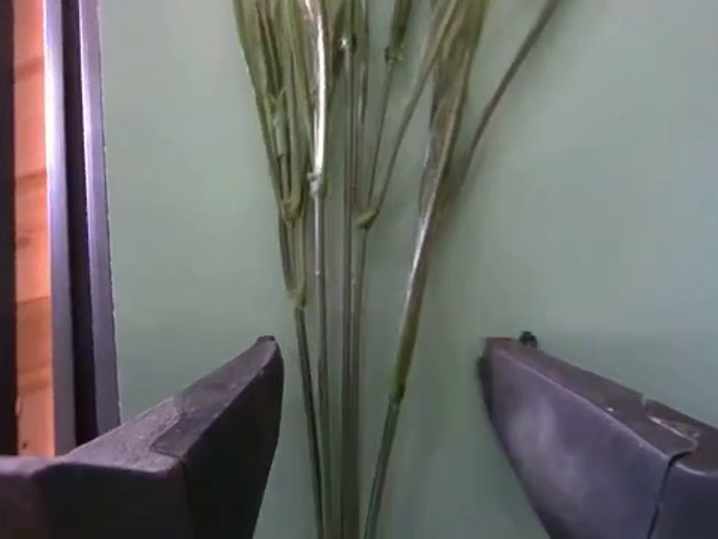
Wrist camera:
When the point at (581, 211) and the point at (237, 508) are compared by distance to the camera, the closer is the point at (237, 508).
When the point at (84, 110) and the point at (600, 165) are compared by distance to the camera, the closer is the point at (600, 165).
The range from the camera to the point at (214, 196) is 0.126 m.
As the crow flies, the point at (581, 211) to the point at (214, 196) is 0.089 m.
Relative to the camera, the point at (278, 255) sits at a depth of 0.120 m.
